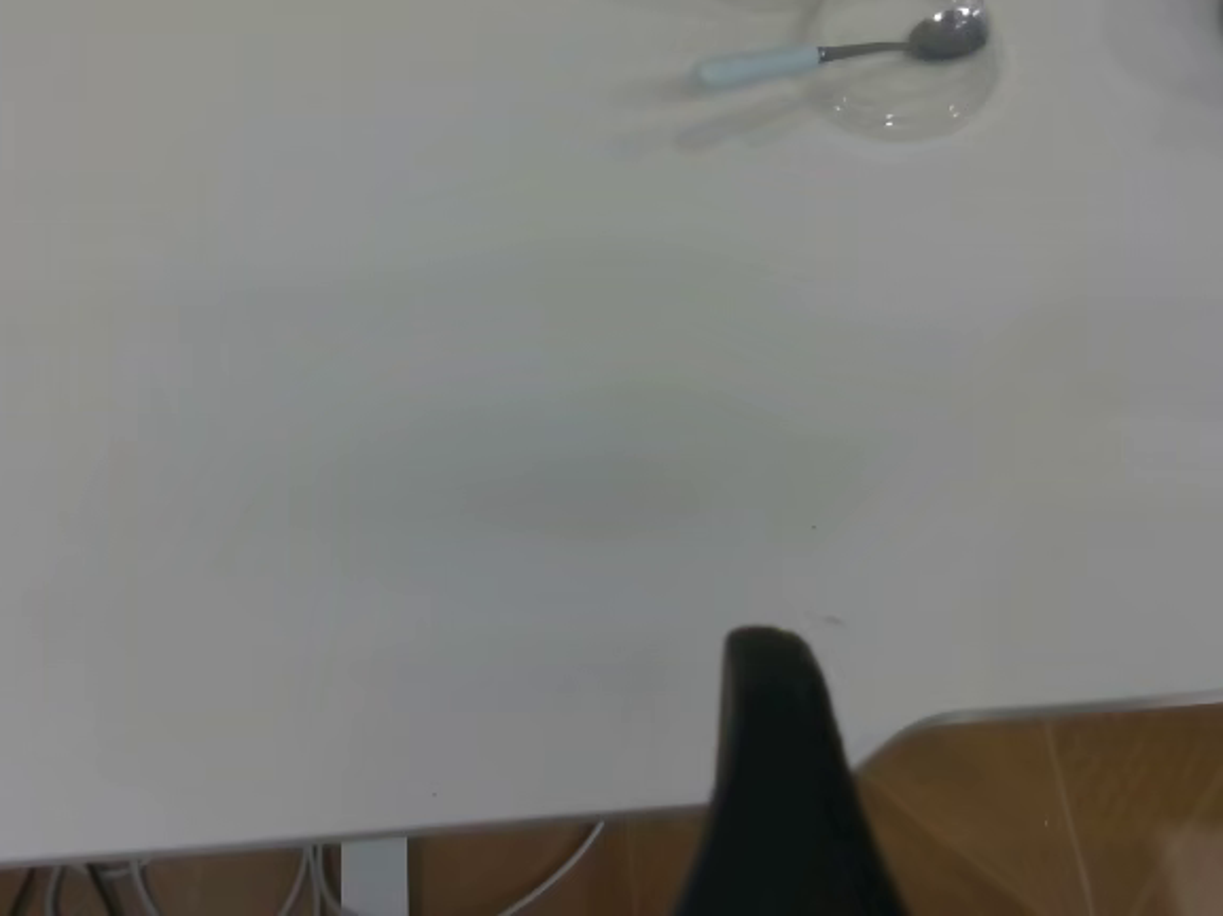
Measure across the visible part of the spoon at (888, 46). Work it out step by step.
Actual size ~ 13.0 cm
Endpoints: (703, 86), (989, 25)
Apparent size = sqrt((989 - 703)**2 + (86 - 25)**2) = 292 px
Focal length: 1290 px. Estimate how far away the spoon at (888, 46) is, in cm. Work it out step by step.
Distance = focal length * actual size / apparent size = 1290 * 13.0 / 292 = 57.4 cm
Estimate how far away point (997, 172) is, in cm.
55.3
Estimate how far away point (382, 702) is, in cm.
47.2
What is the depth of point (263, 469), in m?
0.512
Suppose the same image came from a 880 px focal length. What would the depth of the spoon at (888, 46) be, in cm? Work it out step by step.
Distance = focal length * actual size / apparent size = 880 * 13.0 / 292 = 39.2 cm
